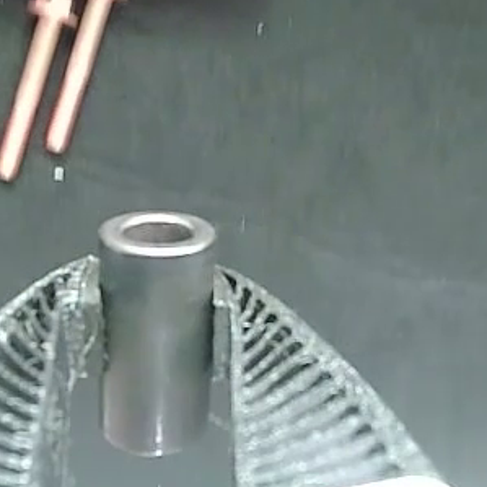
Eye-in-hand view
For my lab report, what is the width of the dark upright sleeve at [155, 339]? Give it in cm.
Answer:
1.8
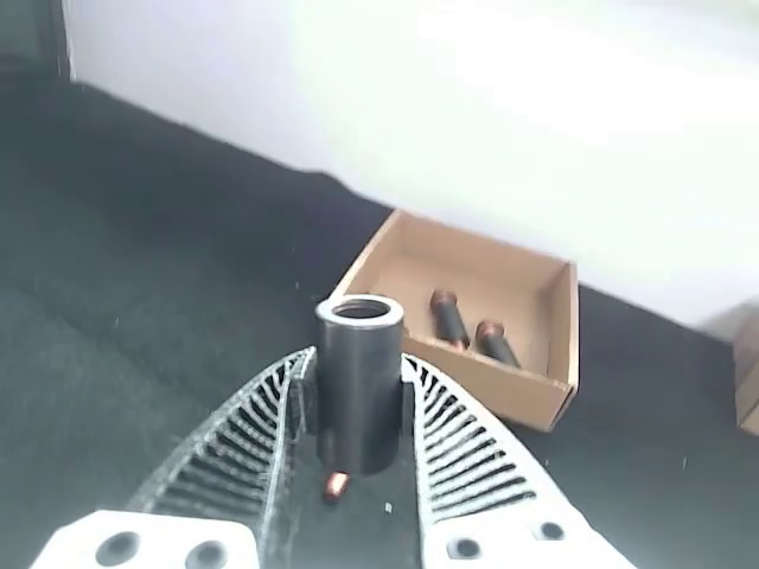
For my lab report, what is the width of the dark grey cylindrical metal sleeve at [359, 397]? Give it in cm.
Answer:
1.9
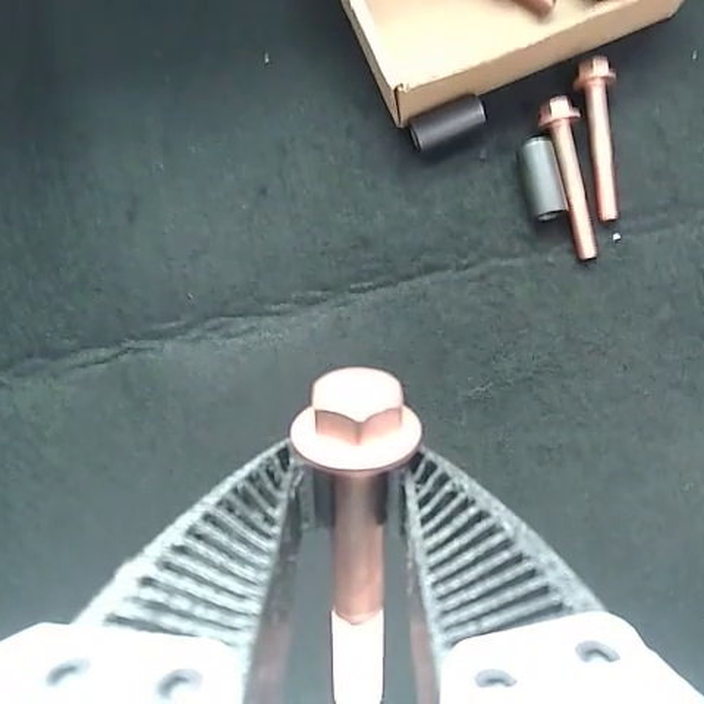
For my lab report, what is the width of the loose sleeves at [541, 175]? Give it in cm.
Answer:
1.8
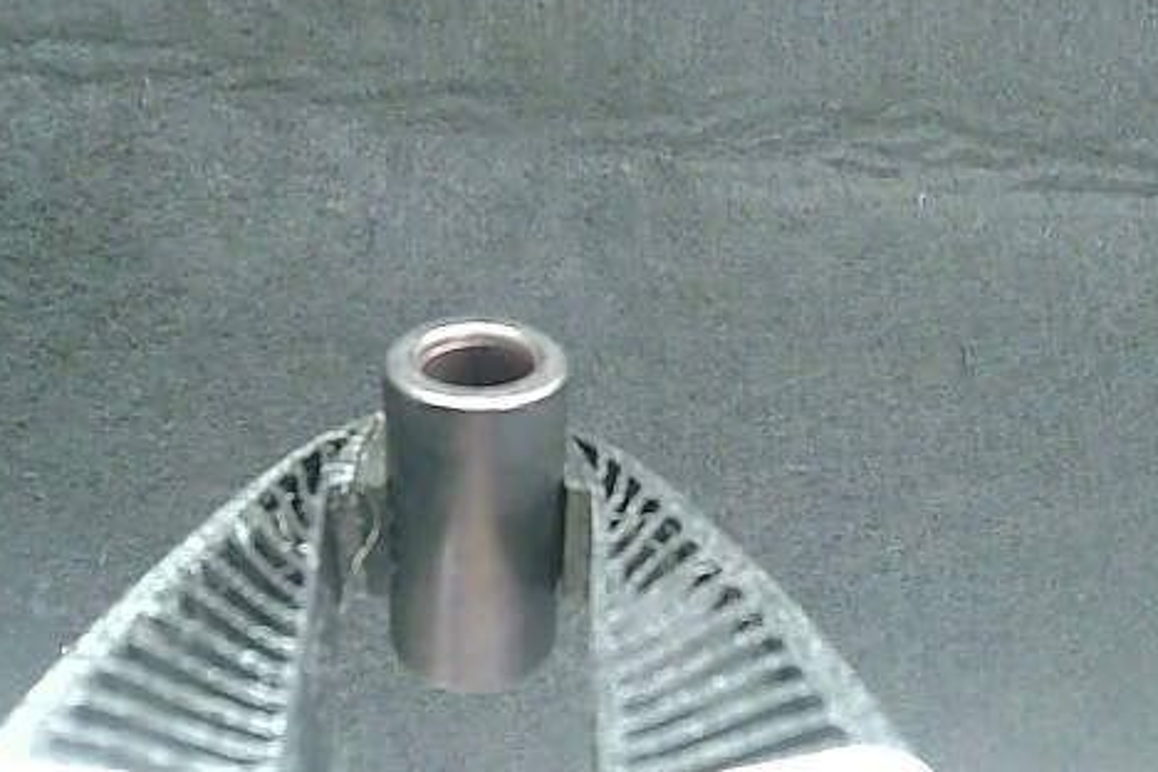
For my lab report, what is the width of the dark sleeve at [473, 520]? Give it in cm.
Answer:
1.9
